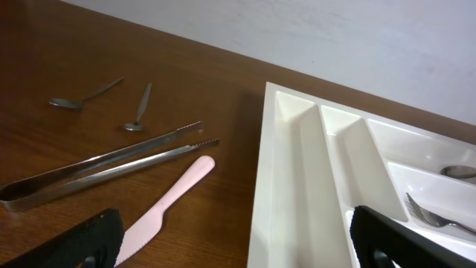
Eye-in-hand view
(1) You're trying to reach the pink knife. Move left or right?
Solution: Easy: left.
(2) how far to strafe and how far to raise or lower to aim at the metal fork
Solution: 269 mm to the right and 179 mm down to line up with the metal fork.
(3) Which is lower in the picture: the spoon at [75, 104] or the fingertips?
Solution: In the picture, the fingertips appear lower than the spoon at [75, 104].
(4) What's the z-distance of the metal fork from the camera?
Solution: It's roughly 331 mm from the lens.
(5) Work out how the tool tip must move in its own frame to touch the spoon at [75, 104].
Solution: Measured from the fingertips in the gripper's frame, the spoon at [75, 104] lies 223 mm to the left, 35 mm down and 239 mm forward.
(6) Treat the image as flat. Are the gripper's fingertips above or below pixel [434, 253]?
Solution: In the image, the gripper's fingertips are above pixel [434, 253].
